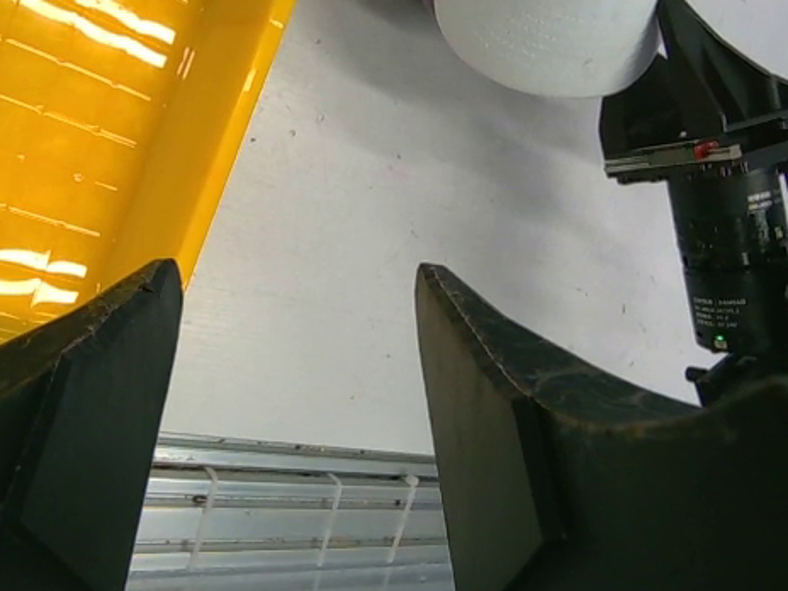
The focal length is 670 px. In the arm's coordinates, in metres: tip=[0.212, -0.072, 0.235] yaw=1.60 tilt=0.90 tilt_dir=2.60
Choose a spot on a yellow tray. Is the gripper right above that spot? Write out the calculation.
Yellow tray: pixel (46, 129)
Spot straight below the gripper: (62, 176)
Error right in the image ≈ -0.006 m
Error up in the image ≈ 0.023 m
Image right, in the arm's axes = (cos(yaw), sin(yaw)) = (cos(1.60), sin(1.60)) = (-0.029, 1.000)
Image up, in the arm's axes = (-sin(yaw), cos(yaw)) = (-1.000, -0.029)
Move = error right · image right + error up · image up = -0.006 · (-0.029, 1.000) + 0.023 · (-1.000, -0.029) = (-0.023, -0.007) m
Goal = tip + move = (0.212, -0.072) + (-0.023, -0.007) = (0.189, -0.079) m
Distance to move = √((-0.023)² + (-0.007)²) = 0.024 m
Lined up (within 0.02 m)? 0.024 ≥ 0.02, so no
